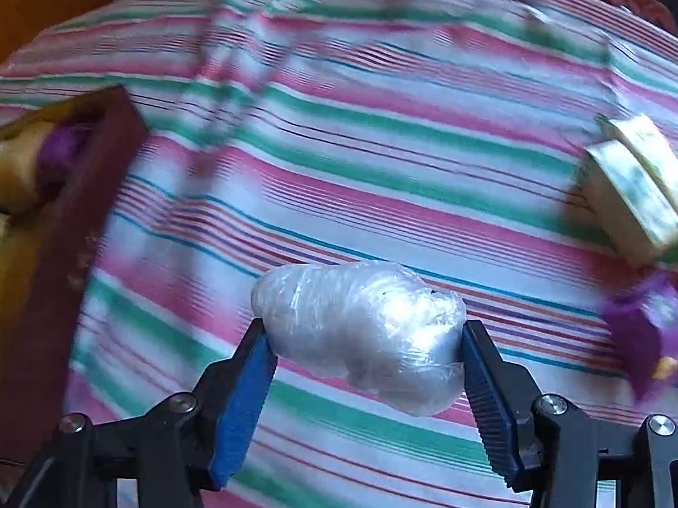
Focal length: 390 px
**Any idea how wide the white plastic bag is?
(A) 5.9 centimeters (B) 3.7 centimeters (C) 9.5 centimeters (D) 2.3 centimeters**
B

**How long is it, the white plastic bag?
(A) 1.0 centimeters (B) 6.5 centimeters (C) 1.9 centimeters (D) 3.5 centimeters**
B

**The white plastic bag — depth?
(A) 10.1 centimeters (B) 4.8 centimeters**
A

